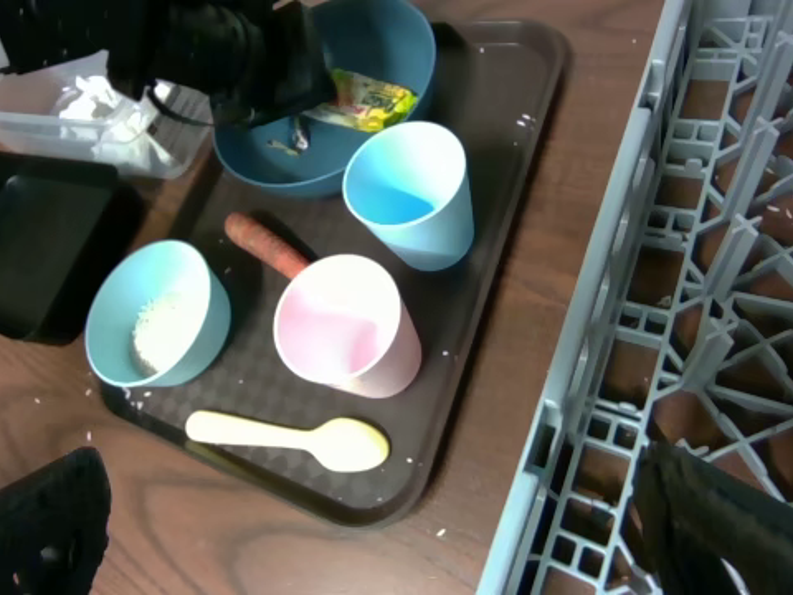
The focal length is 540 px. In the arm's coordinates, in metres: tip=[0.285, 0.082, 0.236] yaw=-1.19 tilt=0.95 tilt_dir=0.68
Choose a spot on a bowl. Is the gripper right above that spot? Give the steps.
Bowl: at (162, 270)
Going straight down, the gripper lands at: (497, 532)
Offset right in the picture ≈ -0.262 m
Offset up in the picture ≈ 0.203 m
Picture right, in the arm's axes = (cos(yaw), sin(yaw)) = (cos(-1.19), sin(-1.19)) = (0.372, -0.928)
Picture up, in the arm's axes = (-sin(yaw), cos(yaw)) = (0.928, 0.372)
Move = offset right · picture right + offset up · picture up = -0.262 · (0.372, -0.928) + 0.203 · (0.928, 0.372) = (0.091, 0.319) m
Target = tip + move = (0.285, 0.082) + (0.091, 0.319) = (0.376, 0.401) m
Length of the move = √(0.091² + 0.319²) = 0.332 m
Lined up (within 0.02 m)? 0.332 ≥ 0.02, so no
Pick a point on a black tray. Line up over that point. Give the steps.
Black tray: at (501, 58)
Going straight down, the gripper lands at: (497, 532)
Offset right in the picture ≈ 0.026 m
Offset up in the picture ≈ 0.359 m
Picture right, in the arm's axes = (cos(yaw), sin(yaw)) = (cos(-1.19), sin(-1.19)) = (0.372, -0.928)
Picture up, in the arm's axes = (-sin(yaw), cos(yaw)) = (0.928, 0.372)
Move = offset right · picture right + offset up · picture up = 0.026 · (0.372, -0.928) + 0.359 · (0.928, 0.372) = (0.343, 0.109) m
Target = tip + move = (0.285, 0.082) + (0.343, 0.109) = (0.628, 0.191) m
Length of the move = √(0.343² + 0.109²) = 0.360 m
Lined up before moving (within 0.02 m)? 0.360 ≥ 0.02, so no
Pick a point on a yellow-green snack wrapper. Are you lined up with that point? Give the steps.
Yellow-green snack wrapper: at (372, 106)
Going straight down, the gripper lands at: (497, 532)
Offset right in the picture ≈ -0.077 m
Offset up in the picture ≈ 0.318 m
Picture right, in the arm's axes = (cos(yaw), sin(yaw)) = (cos(-1.19), sin(-1.19)) = (0.372, -0.928)
Picture up, in the arm's axes = (-sin(yaw), cos(yaw)) = (0.928, 0.372)
Move = offset right · picture right + offset up · picture up = -0.077 · (0.372, -0.928) + 0.318 · (0.928, 0.372) = (0.266, 0.190) m
Target = tip + move = (0.285, 0.082) + (0.266, 0.190) = (0.551, 0.272) m
Length of the move = √(0.266² + 0.190²) = 0.327 m
Lined up (within 0.02 m)? 0.327 ≥ 0.02, so no
